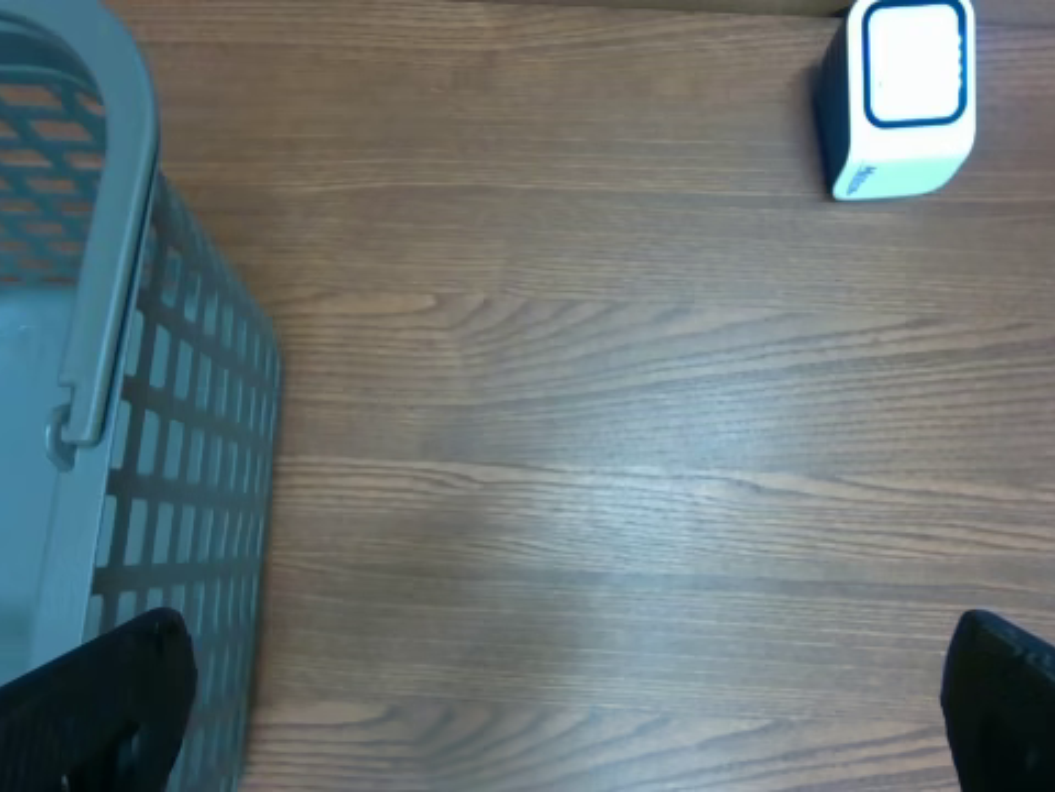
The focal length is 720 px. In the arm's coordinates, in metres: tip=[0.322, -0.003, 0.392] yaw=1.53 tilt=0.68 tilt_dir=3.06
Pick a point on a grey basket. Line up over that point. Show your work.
Grey basket: pixel (67, 359)
Spot straight below the gripper: (535, 578)
Error right in the picture ≈ -0.149 m
Error up in the picture ≈ 0.071 m
Picture right, in the arm's axes = (cos(yaw), sin(yaw)) = (cos(1.53), sin(1.53)) = (0.041, 0.999)
Picture up, in the arm's axes = (-sin(yaw), cos(yaw)) = (-0.999, 0.041)
Move = error right × picture right + error up × picture up = -0.149 × (0.041, 0.999) + 0.071 × (-0.999, 0.041) = (-0.077, -0.146) m
Target = tip + move = (0.322, -0.003) + (-0.077, -0.146) = (0.245, -0.149) m
Length of the move = √((-0.077)² + (-0.146)²) = 0.165 m
Already lined up (within 0.02 m)? 0.165 ≥ 0.02, so no
